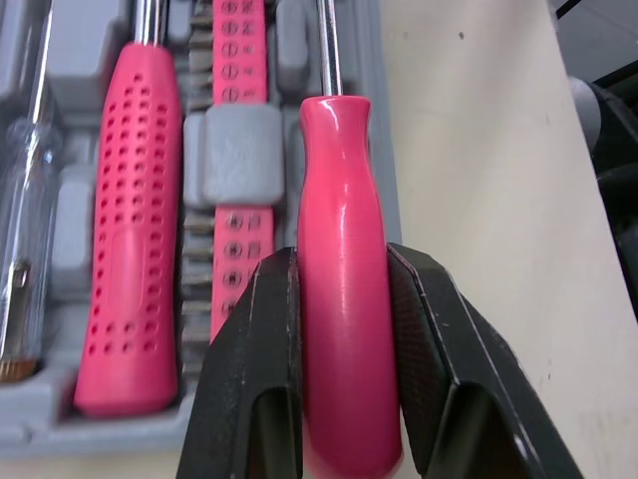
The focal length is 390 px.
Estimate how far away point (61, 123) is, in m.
0.110
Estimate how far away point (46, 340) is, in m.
0.098
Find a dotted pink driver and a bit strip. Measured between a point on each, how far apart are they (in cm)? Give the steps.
Dotted pink driver: at (130, 220), depth ≈ 10.0 cm
Bit strip: at (239, 234), depth ≈ 10.2 cm
Offset in the image plane ≈ 2.8 cm
Depth offset = 10.2 − 10.0 = 0.2 cm
Distance = √(offset in the image plane² + depth offset²) = √(2.8² + 0.2²) = 2.8 cm
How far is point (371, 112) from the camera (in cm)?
11.3
